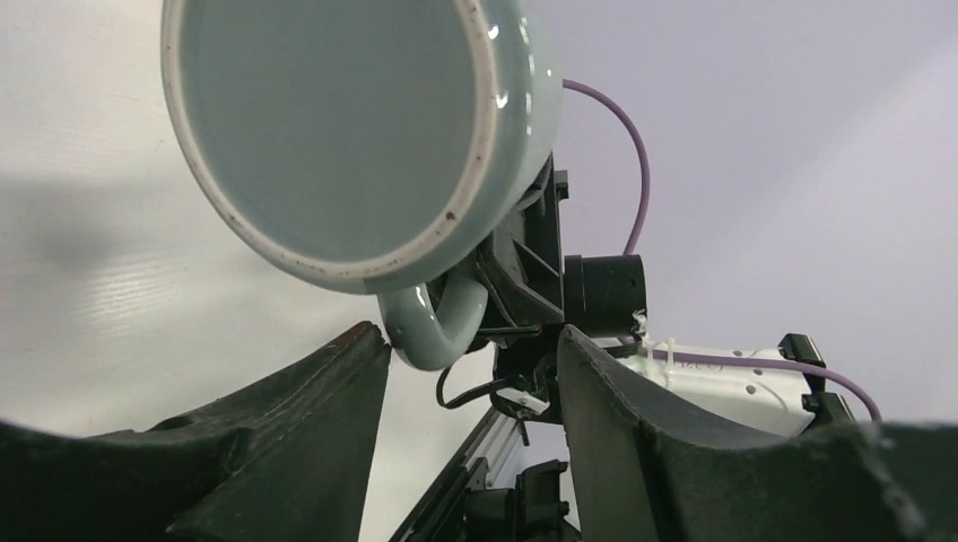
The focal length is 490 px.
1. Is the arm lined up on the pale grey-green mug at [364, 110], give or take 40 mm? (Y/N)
N
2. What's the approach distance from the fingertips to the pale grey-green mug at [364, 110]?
Around 0.025 m to go.
